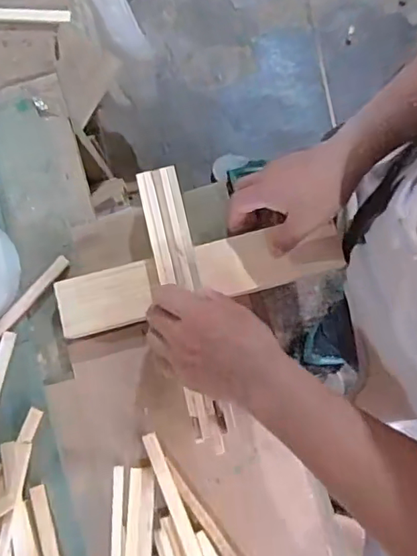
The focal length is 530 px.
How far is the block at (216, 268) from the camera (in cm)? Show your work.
Endpoints: (59, 312), (340, 239)
Real size ≈ 31.5 cm
Size in pixels = √((340 - 59)² + (312 - 239)²) = 290 px
Distance from the camera = focal length × real size / size in pixels = 530 × 31.5 / 290 = 57.6 cm
